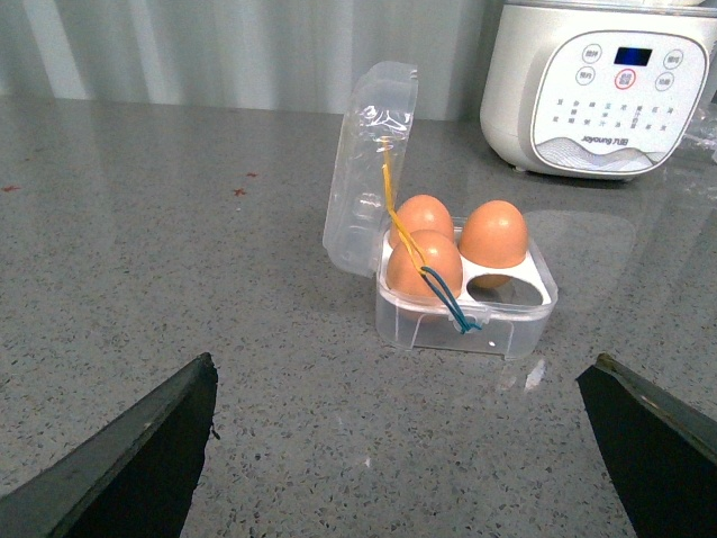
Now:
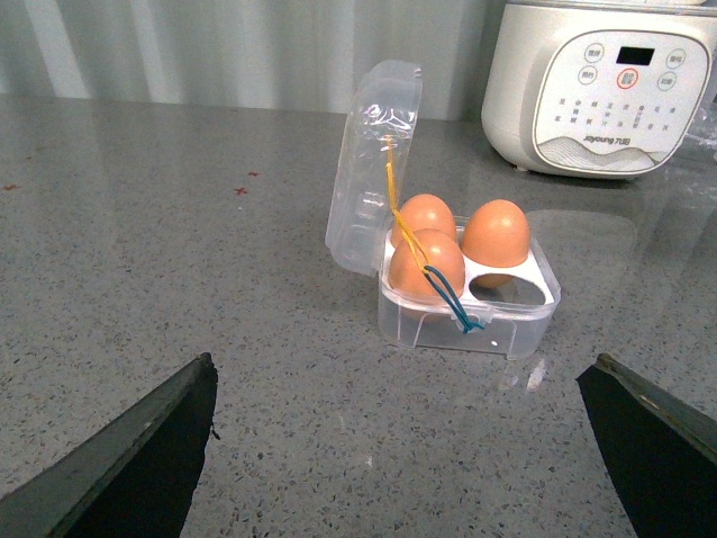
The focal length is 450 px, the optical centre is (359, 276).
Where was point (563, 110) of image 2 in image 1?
[561, 111]
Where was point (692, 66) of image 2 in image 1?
[690, 67]
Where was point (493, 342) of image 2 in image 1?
[491, 343]
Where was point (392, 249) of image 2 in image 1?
[390, 250]
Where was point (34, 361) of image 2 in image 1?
[32, 363]
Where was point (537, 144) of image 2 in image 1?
[535, 145]
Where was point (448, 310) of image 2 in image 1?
[446, 310]
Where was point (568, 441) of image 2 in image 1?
[564, 442]
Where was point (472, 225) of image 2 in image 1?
[470, 226]
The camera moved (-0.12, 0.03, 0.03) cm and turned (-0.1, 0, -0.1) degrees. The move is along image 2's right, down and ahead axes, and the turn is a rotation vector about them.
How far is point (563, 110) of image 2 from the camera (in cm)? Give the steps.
In image 1: (561, 111)
Lens distortion: small
Without the rotation = (561, 111) rotated by (0.1, 0, 0.1) degrees = (561, 110)
Disparity in x = 561 − 563 = -2 px, too small to triangulate
Estimated depth ≈ 44.4 cm
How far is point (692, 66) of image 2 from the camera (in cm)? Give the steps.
In image 1: (690, 67)
Lens distortion: small
Without the rotation = (690, 67) rotated by (0.1, 0, 0.1) degrees = (691, 67)
Disparity in x = 691 − 692 = -1 px, too small to triangulate
Estimated depth ≈ 41.4 cm
